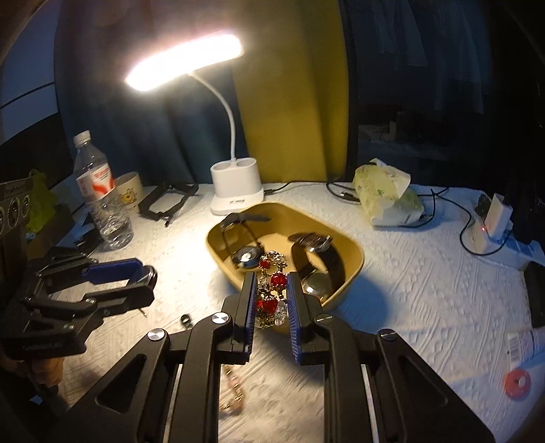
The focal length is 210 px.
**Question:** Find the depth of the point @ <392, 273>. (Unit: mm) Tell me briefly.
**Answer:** Approximately 219mm.

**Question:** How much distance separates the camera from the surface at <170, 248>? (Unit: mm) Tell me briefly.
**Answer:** Around 311mm.

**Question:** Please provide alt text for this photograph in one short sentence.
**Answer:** A gripper holds jewellery with red stones in front of a yellowish container of watches on a white-covered table.

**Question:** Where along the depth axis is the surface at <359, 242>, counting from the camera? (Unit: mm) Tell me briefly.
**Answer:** 273mm from the camera.

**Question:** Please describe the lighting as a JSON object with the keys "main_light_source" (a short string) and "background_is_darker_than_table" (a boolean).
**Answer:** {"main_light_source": "desk lamp", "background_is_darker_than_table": true}

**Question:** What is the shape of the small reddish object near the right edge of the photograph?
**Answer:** A ring with a central hole

